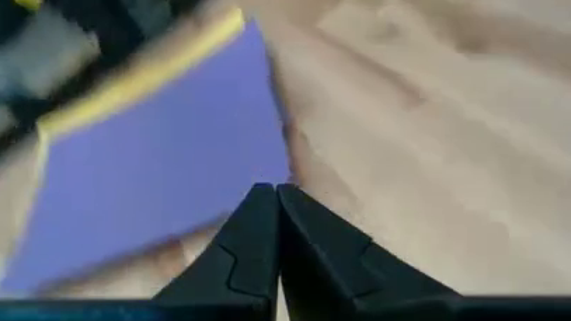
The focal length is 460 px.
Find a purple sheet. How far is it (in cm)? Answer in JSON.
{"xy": [153, 173], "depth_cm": 43.1}
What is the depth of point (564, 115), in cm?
27.1
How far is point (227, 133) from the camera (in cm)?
41.4
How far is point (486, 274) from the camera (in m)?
0.23
